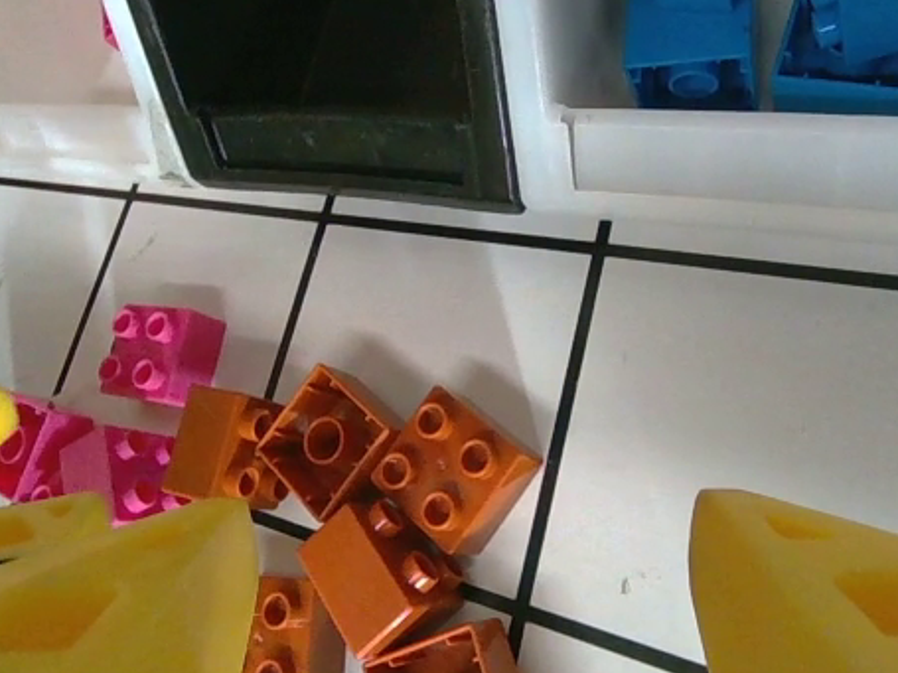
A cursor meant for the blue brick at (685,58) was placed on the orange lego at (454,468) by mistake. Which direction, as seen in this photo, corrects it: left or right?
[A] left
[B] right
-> [B]
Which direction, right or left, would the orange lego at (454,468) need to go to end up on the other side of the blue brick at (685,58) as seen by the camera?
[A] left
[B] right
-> [B]
